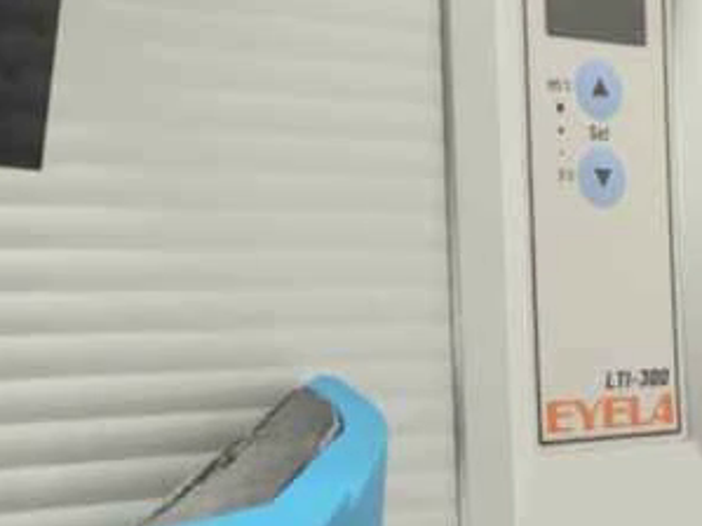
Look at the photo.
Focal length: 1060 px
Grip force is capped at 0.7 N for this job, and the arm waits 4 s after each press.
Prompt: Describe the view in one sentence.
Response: A bright blue gripper finger with a worn grey pad is in front of a pale, horizontally ribbed panel, with a narrow control strip on the right and part of a dark rectangle at top left.

Prompt: Tell me the distance between the camera and the surface at <484, 306>. (Unit: cm)
Response: The scene depth at the surface at <484, 306> is 13.7 cm.

Prompt: please estimate depth for the surface at <294, 334>
(Unit: cm)
Response: The scene depth at the surface at <294, 334> is 12.5 cm.

Prompt: What is the true 3D distance from the surface at <649, 184> to the door located at <99, 287> (cm)?
Response: The surface at <649, 184> and the door located at <99, 287> are 7.9 cm apart.

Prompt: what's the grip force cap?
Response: 0.7 N

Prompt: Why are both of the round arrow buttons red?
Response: They aren't red, they're light blue.

Prompt: Work out which of the surface at <449, 172> and the door located at <99, 287> is closer to the camera.
Response: Of the surface at <449, 172> and the door located at <99, 287>, nearest the camera position is the door located at <99, 287>.

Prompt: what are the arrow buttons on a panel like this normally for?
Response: They're normally used to raise or lower a setting.

